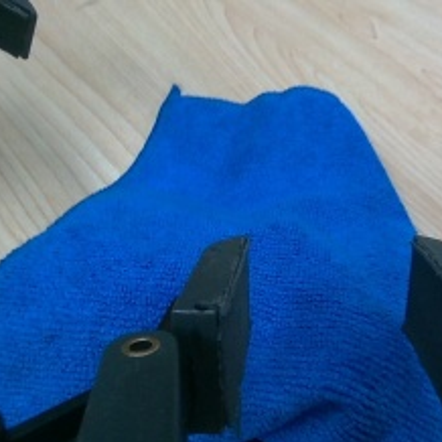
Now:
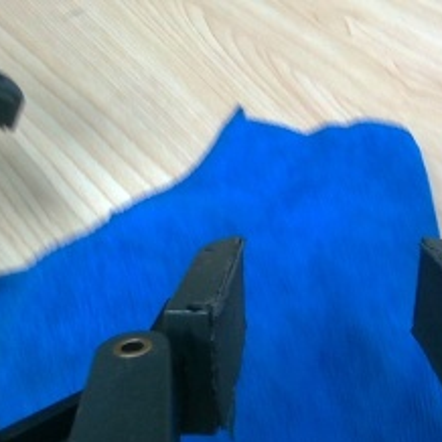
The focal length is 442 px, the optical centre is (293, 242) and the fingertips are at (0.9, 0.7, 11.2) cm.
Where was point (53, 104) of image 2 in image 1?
[65, 98]
